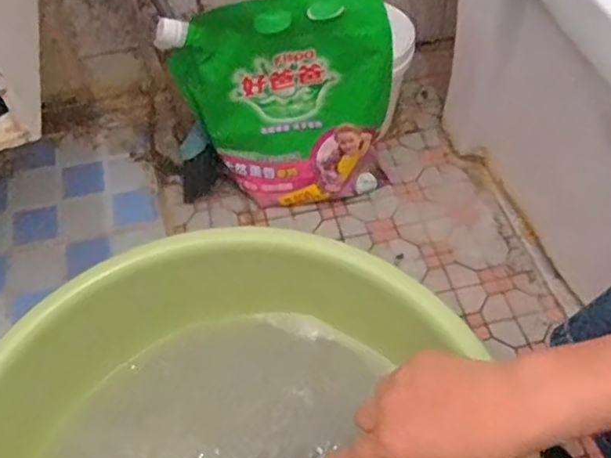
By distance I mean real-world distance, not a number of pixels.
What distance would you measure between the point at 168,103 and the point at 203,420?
2.193 ft

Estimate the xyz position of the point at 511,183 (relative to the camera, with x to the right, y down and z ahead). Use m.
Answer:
(0.315, -0.070, 0.937)

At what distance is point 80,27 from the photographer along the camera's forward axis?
974 mm

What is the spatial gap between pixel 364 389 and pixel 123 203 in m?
0.578

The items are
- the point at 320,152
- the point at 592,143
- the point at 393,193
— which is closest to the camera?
the point at 592,143

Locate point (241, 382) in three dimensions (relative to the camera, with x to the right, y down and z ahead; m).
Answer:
(-0.056, 0.133, 0.531)

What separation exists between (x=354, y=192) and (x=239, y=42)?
304 millimetres

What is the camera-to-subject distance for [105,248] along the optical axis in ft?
3.026

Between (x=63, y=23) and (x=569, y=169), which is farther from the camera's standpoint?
(x=63, y=23)

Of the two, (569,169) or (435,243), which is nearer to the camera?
(569,169)

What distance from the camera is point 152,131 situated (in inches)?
41.11

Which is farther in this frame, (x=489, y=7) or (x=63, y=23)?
(x=63, y=23)

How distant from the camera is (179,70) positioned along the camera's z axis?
2.588 ft

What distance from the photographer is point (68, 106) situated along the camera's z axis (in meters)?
1.055

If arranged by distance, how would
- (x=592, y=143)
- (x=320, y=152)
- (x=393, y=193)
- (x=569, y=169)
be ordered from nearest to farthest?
(x=592, y=143) → (x=569, y=169) → (x=320, y=152) → (x=393, y=193)

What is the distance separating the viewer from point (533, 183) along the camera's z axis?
884mm

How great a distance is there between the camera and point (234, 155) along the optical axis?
0.894 meters

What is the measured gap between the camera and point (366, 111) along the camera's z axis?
2.774 ft

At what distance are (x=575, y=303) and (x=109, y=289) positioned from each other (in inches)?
24.46

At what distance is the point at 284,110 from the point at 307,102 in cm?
3.4

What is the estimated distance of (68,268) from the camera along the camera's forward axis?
0.900m

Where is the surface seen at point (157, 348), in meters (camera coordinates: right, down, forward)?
(-0.129, 0.104, 0.533)

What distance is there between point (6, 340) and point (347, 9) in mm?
524
